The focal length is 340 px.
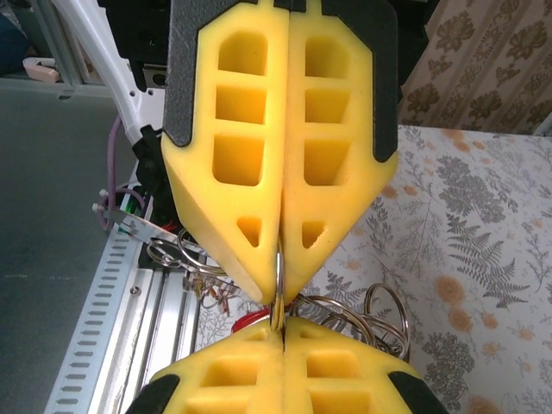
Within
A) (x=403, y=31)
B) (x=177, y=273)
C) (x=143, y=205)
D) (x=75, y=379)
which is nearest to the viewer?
(x=403, y=31)

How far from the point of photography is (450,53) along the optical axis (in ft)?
2.083

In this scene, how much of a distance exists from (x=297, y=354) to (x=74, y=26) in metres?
0.396

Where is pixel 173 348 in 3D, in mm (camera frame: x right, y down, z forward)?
(-113, 154, 362)

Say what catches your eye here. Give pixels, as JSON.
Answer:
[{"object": "red key", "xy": [242, 324]}]

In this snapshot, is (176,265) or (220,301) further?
(176,265)

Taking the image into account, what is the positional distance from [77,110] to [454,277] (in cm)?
67.2

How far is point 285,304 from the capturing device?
0.238 ft

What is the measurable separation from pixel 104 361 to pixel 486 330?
442 mm

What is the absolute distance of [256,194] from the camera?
0.069m

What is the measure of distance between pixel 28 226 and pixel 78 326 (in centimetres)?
16.8

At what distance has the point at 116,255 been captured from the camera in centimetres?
42.6

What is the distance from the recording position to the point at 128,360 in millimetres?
351

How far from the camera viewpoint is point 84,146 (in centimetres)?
54.1

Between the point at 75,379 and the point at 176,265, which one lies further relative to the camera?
the point at 176,265

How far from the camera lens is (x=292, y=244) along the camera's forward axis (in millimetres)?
69

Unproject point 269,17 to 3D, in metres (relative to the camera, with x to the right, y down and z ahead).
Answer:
(-0.002, -0.042, 0.074)

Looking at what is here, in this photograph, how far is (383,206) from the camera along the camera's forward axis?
1.728 feet
